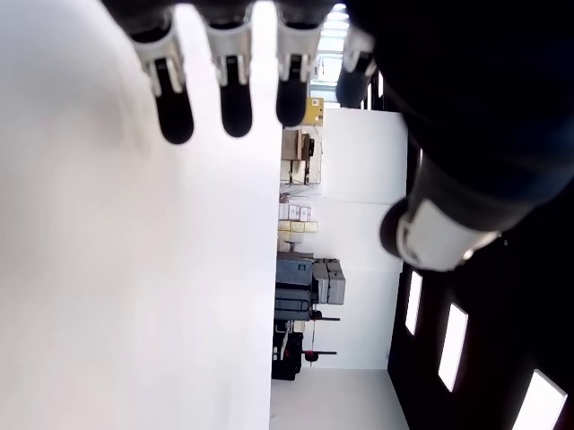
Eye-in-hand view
What's the distance to the spot at 454,318 from the camera position?
A) 89.1 inches B) 49.9 inches C) 159.1 inches D) 27.9 inches
=> C
Say how far the spot at 147,326 is from the spot at 369,124.
A) 441.0 inches B) 873.3 inches C) 1729.4 inches D) 222.7 inches
=> D
In the actual world, the spot at 144,301 is how far from the spot at 237,307?
A) 8.3 inches B) 5.0 inches C) 13.6 inches
=> A
Is the spot at 369,124 less than 100 inches from the camera?
A) Yes B) No
=> B
What is the depth separation between the spot at 120,356 and the spot at 144,301, the farther of the two?
=> 1.0 inches
which is deeper the spot at 237,307 or the spot at 147,326
A) the spot at 147,326 B) the spot at 237,307
=> B
how far apart the spot at 120,356 and the spot at 454,318
A) 181.0 inches B) 270.2 inches C) 403.5 inches
=> A
If I'm looking through this camera, how far away is the spot at 17,198?
A) 2.8 inches B) 1.4 inches C) 2.0 inches
=> A
